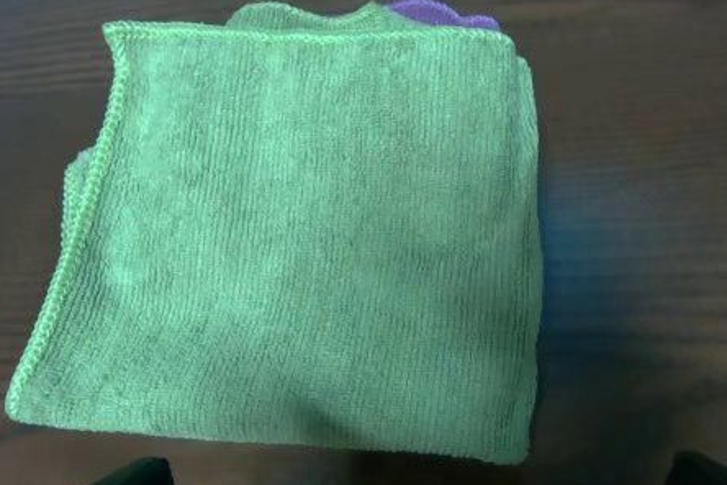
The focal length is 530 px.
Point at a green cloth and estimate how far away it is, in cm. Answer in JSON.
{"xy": [297, 289], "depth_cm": 15.8}
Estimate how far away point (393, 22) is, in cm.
19.0
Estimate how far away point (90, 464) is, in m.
0.190
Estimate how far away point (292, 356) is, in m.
0.152
